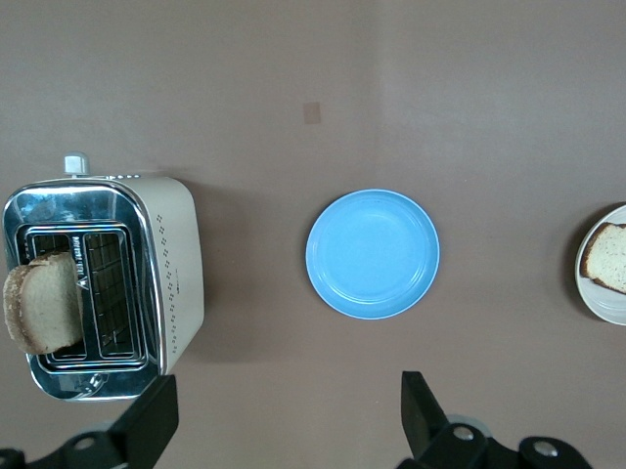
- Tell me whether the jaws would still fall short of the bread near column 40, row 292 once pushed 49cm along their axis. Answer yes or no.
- No
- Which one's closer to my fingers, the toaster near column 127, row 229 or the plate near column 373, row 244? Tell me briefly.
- Closest is the toaster.
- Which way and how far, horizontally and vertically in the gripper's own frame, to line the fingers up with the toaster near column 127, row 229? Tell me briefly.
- It's 18.4cm left and 5.2cm up.
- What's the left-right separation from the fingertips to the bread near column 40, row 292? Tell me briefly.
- Estimate: 26.4cm left.
